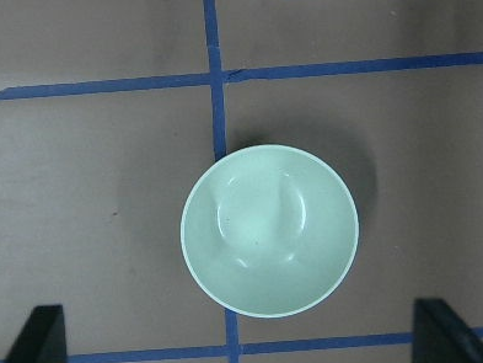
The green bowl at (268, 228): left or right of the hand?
right
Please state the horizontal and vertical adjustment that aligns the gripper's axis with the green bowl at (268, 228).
right 5.0 centimetres / down 7.3 centimetres
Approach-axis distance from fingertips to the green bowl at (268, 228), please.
31.6 centimetres
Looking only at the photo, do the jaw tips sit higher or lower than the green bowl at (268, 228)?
lower
